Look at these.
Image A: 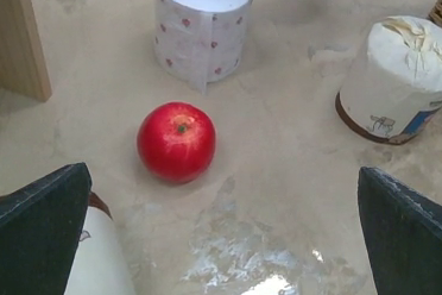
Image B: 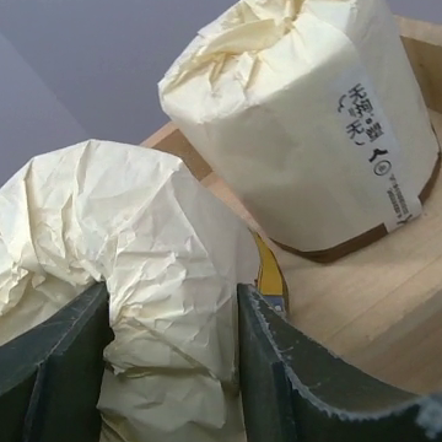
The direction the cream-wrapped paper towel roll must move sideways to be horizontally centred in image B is left.
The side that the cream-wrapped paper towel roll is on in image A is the right.
